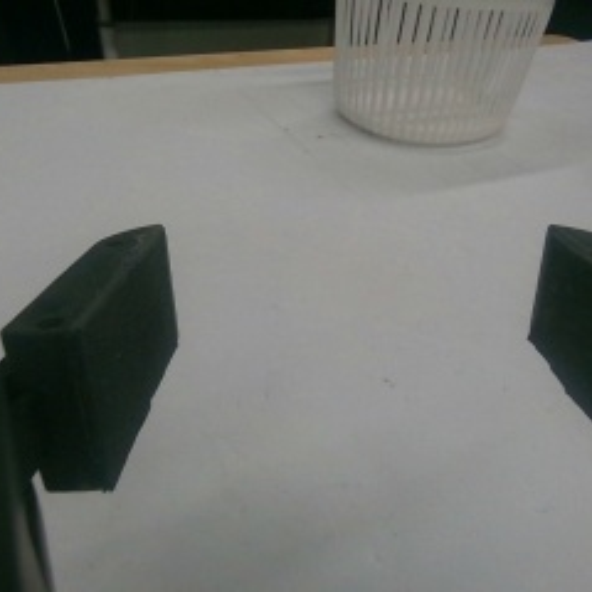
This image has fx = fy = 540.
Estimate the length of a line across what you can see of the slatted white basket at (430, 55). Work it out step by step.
True span ≈ 12.0 cm
Edge pixels: (336, 71), (526, 71)
Span in pixels = 526 − 336 = 190 px
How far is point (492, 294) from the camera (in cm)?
23.5
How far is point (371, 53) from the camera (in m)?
0.316
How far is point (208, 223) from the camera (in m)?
0.254
